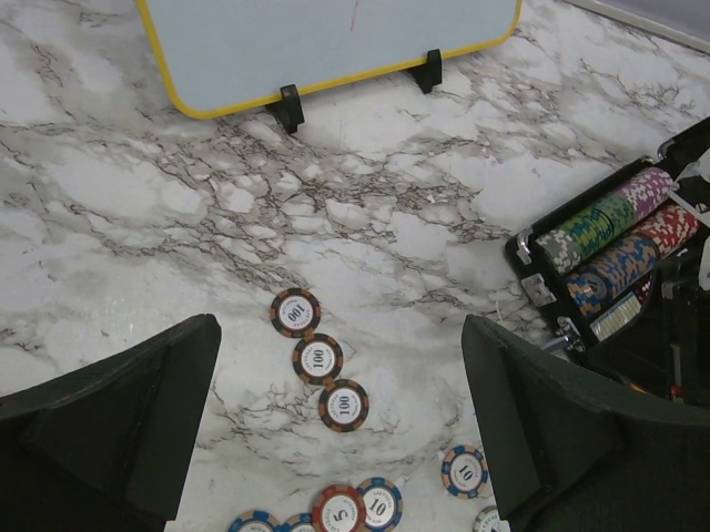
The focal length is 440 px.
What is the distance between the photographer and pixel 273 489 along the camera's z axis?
1.012 feet

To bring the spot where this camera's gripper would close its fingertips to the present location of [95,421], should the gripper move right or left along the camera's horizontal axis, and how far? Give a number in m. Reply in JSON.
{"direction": "left", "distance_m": 0.042}

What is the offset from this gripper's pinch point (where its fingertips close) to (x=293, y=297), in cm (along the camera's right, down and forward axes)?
(-4.5, 0.2, 19.7)

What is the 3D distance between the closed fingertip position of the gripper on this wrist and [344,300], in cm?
20.9

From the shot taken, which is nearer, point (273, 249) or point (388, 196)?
point (273, 249)

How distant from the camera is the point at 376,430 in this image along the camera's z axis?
1.110ft

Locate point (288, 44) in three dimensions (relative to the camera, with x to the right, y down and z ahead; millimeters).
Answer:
(-55, -179, 340)

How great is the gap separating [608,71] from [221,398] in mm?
562

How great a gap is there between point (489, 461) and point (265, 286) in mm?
252

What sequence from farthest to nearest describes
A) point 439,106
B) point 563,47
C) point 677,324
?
point 563,47 > point 439,106 > point 677,324

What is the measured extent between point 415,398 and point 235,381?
0.142m

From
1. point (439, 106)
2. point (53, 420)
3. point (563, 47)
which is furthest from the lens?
point (563, 47)

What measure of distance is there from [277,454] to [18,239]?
0.788 ft

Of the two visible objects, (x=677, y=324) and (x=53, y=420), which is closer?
(x=53, y=420)

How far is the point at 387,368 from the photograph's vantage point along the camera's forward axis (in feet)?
1.160

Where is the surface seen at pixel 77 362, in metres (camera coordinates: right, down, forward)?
(-0.193, 0.063, 0.295)

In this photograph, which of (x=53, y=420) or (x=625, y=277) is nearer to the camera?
(x=53, y=420)

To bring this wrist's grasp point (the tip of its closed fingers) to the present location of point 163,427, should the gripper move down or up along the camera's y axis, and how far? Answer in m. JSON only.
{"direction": "down", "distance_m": 0.020}

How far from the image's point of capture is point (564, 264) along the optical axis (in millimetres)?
372

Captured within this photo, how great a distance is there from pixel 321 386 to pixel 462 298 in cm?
14.7

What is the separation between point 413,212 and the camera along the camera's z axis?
0.397 meters

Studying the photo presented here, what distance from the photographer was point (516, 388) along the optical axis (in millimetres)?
100

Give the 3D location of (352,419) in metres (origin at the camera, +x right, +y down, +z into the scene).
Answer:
(-0.005, 0.114, 0.334)

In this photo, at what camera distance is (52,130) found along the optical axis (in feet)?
1.081

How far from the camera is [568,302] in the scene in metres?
0.372

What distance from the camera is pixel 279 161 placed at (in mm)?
374

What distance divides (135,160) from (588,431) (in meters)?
0.363
